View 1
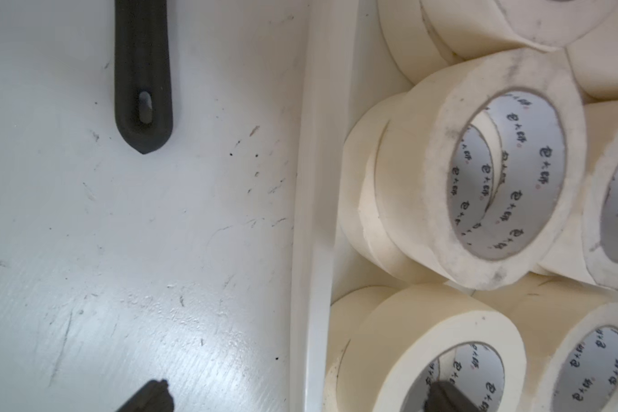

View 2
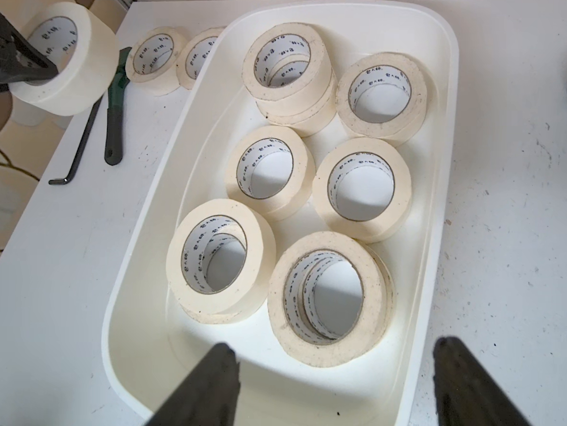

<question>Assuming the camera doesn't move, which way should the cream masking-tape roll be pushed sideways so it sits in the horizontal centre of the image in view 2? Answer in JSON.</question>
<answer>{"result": "right"}</answer>
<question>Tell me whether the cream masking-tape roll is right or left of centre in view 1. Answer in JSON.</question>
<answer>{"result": "right"}</answer>
